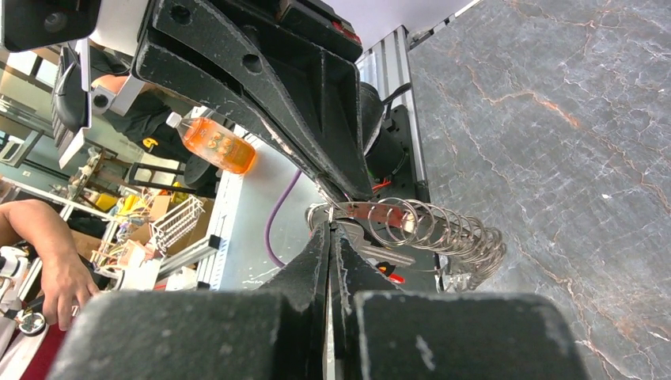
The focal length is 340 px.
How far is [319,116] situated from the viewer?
0.168m

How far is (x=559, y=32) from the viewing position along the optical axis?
39.5 cm

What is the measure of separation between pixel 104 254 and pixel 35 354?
104.43 inches

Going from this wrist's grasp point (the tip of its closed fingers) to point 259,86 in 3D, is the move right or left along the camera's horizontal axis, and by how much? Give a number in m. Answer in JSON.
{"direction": "left", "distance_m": 0.032}

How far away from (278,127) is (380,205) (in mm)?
61

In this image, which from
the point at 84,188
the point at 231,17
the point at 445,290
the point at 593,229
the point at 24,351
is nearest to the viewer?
the point at 231,17

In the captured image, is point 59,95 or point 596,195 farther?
point 59,95

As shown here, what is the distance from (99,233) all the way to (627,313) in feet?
13.453

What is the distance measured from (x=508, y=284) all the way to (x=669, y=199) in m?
0.136

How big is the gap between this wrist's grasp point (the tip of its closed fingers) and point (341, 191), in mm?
23

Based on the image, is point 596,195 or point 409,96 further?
point 409,96

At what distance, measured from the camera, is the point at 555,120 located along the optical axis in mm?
351

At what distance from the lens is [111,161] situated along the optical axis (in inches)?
172.59

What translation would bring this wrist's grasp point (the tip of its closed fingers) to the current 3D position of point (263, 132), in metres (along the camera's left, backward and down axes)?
(0.032, -0.015, -0.045)

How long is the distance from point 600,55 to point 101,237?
397.5cm

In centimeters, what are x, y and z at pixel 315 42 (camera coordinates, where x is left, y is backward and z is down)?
(1.0, -17.6, -7.7)

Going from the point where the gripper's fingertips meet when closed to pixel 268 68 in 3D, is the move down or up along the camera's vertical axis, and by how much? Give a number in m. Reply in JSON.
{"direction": "up", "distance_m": 0.070}

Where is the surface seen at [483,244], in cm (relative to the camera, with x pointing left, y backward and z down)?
(-8.7, -19.8, 3.1)

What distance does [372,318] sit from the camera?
0.106 ft

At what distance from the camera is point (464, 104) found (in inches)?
17.66

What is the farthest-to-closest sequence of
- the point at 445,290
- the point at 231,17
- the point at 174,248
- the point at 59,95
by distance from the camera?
the point at 174,248
the point at 59,95
the point at 445,290
the point at 231,17

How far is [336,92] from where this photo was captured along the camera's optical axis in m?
0.191

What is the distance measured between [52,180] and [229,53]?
560.3cm

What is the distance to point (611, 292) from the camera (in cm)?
26.0

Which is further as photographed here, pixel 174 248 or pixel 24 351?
pixel 174 248

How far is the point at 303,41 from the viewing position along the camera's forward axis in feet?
0.558

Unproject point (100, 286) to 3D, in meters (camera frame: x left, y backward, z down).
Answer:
(0.571, -0.831, 0.233)
